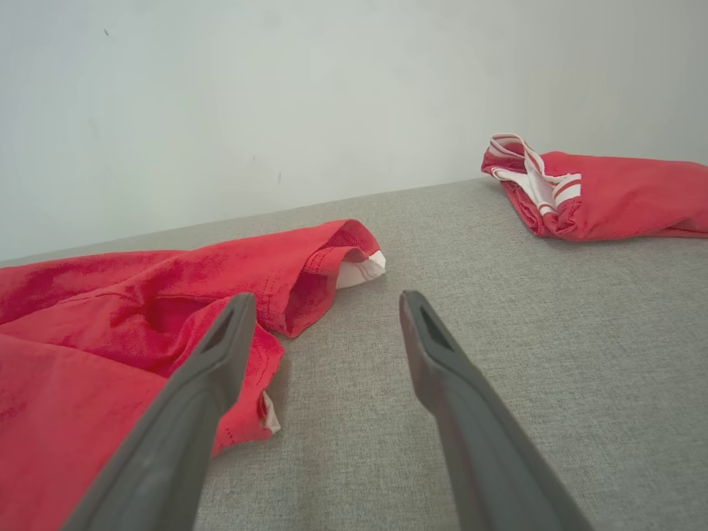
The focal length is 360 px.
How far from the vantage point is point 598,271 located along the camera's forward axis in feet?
0.806

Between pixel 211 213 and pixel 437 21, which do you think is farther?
pixel 211 213

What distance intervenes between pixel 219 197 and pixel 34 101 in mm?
310

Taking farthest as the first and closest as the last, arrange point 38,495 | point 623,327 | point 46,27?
point 46,27 > point 623,327 > point 38,495

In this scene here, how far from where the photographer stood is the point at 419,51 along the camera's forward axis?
1.711ft

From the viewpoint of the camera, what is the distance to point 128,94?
538mm

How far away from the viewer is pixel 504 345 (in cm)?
20.3

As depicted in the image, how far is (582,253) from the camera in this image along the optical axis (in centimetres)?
26.5

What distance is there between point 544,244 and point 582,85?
1.329 ft

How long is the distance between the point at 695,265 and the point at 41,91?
810 millimetres

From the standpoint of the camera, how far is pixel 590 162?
0.329 metres

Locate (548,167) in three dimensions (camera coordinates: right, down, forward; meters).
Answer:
(0.176, -0.089, 0.337)

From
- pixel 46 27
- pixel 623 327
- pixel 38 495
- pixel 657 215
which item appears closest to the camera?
pixel 38 495

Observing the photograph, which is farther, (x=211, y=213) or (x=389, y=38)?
(x=211, y=213)

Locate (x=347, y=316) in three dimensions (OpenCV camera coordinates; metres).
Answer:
(-0.004, 0.034, 0.239)

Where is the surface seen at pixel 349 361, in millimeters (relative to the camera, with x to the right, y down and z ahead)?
(-2, 56, 208)

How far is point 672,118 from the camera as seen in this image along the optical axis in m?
0.560

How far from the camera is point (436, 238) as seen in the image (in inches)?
12.23

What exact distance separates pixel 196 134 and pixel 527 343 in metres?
0.561

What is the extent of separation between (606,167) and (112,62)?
0.639m

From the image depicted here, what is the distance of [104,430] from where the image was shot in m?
0.161

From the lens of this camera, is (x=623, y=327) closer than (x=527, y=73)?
Yes

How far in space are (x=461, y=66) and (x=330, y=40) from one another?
18.8 cm
